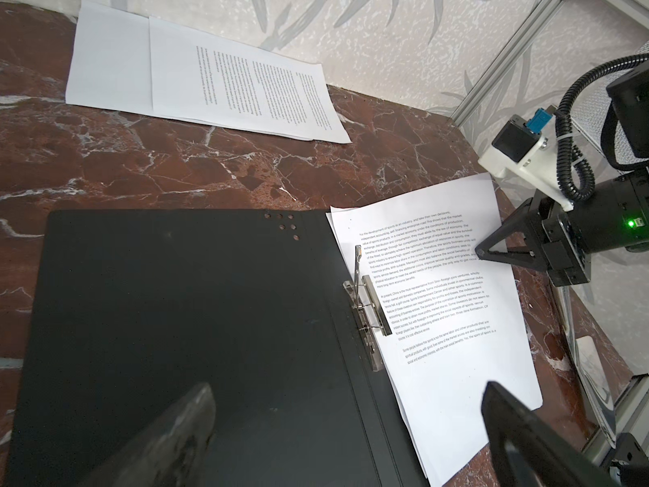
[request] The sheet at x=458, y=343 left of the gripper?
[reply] No
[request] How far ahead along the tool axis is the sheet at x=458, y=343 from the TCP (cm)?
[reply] Approx. 20.4 cm
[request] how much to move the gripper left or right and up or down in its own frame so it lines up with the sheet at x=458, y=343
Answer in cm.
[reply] Right: 15.0 cm, down: 18.6 cm
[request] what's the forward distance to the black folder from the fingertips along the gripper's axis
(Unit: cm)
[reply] Approx. 14.0 cm
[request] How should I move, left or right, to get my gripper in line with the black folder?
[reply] Left
